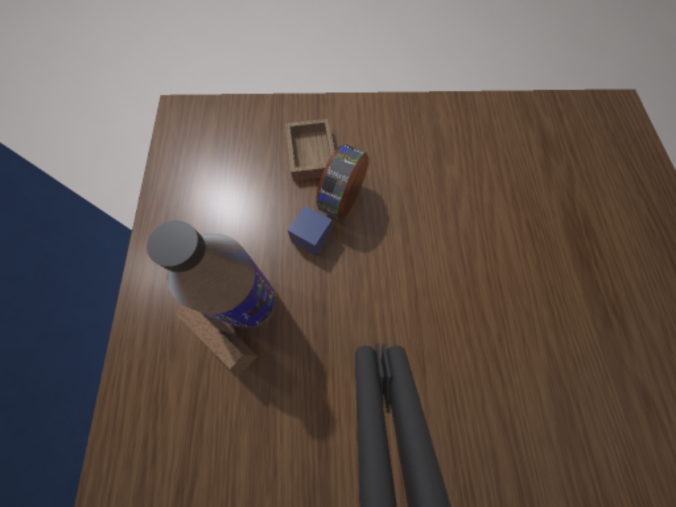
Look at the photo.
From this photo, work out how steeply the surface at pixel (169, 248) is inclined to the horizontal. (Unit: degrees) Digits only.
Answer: 0
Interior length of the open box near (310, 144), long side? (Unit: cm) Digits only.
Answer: 6.9
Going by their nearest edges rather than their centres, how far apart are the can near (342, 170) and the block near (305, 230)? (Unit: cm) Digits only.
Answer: 0.5
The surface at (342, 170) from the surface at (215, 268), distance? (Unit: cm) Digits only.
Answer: 18.0
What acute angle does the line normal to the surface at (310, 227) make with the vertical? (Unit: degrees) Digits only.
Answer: 0
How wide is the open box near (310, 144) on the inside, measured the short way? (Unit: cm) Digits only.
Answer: 5.0
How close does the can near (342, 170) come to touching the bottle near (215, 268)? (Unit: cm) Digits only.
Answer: 10.2
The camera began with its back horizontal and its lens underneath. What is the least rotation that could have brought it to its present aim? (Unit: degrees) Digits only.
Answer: 20
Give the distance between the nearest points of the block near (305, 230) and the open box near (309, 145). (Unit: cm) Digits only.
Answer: 6.1
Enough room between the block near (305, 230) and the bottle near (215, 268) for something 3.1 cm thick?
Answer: yes
